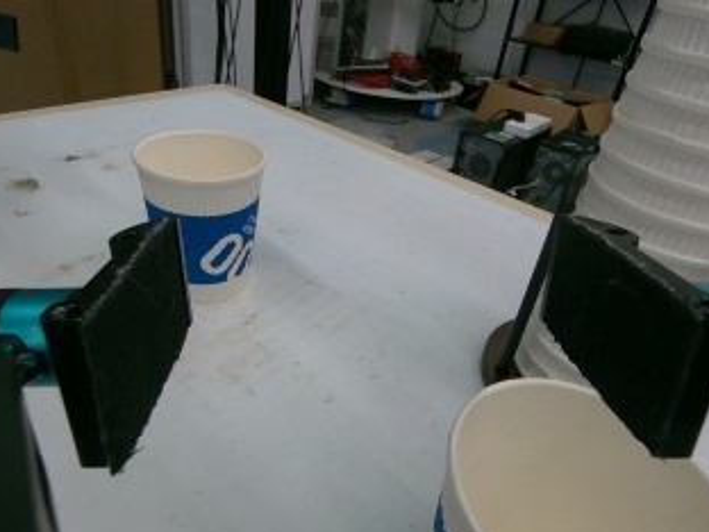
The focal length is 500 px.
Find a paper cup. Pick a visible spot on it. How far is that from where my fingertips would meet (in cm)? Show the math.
Where the fingertips would meet: pixel (366, 300), depth ≈ 11.2 cm
Paper cup: pixel (198, 164), depth ≈ 32.5 cm
Ahead = object depth - fingertip depth = 32.5 - 11.2 = 21.3 cm
Right of the fingertips ≈ -9.4 cm
Down from the fingertips ≈ -7.7 cm
Total distance = sqrt(ahead^2 + right^2 + down^2) = sqrt(21.3^2 + (-9.4)^2 + (-7.7)^2) = 24.5 cm
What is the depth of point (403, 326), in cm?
32.3
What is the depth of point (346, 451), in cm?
24.1
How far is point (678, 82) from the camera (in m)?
0.186
